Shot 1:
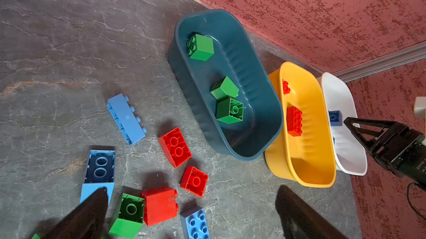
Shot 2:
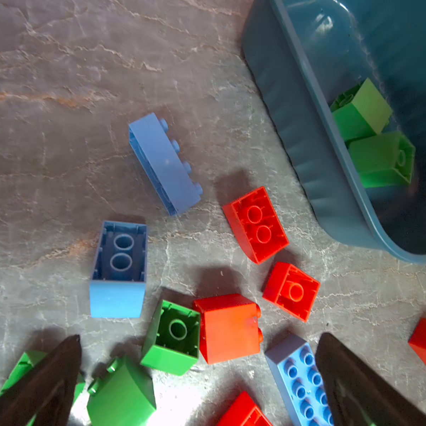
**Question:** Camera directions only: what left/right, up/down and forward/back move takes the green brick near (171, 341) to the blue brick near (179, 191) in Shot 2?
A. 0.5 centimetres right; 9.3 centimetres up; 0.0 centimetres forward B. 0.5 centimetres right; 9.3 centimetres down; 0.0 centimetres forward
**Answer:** A. 0.5 centimetres right; 9.3 centimetres up; 0.0 centimetres forward

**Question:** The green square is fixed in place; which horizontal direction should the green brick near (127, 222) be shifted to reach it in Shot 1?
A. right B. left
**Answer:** A. right

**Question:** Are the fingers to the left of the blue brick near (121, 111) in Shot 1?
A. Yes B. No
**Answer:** B. No

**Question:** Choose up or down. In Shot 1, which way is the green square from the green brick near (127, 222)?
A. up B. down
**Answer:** A. up

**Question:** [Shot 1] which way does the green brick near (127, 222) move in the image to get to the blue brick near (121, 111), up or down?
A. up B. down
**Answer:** A. up

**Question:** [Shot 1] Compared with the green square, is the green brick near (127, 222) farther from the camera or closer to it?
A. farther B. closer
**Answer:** B. closer

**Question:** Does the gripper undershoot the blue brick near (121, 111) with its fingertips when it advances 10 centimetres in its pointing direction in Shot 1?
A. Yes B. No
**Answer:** A. Yes

